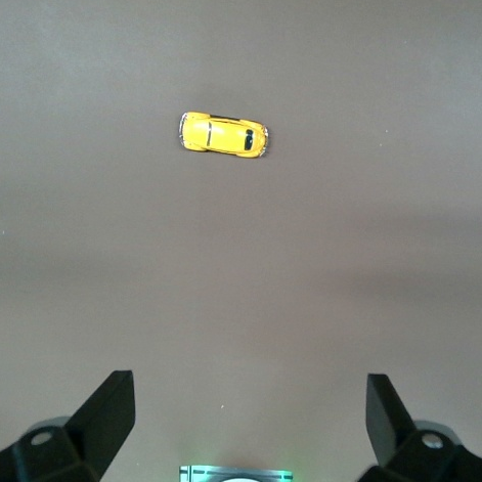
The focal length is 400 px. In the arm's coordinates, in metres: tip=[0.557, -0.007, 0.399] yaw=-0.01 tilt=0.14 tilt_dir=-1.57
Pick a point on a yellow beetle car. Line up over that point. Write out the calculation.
Yellow beetle car: pixel (242, 138)
Where the gripper would land: (268, 206)
Error right in the picture ~ -0.031 m
Error up in the picture ~ 0.093 m
Picture right, in the arm's axes = (cos(yaw), sin(yaw)) = (cos(-0.01), sin(-0.01)) = (1.000, -0.010)
Picture up, in the arm's axes = (-sin(yaw), cos(yaw)) = (0.010, 1.000)
Move = error right * picture right + error up * picture up = -0.031 * (1.000, -0.010) + 0.093 * (0.010, 1.000) = (-0.030, 0.093) m
Goal = tip + move = (0.557, -0.007) + (-0.030, 0.093) = (0.527, 0.086) m
Distance to move = sqrt((-0.030)**2 + 0.093**2) = 0.098 m
Lined up already (within 0.02 m)? 0.098 >= 0.02, so no
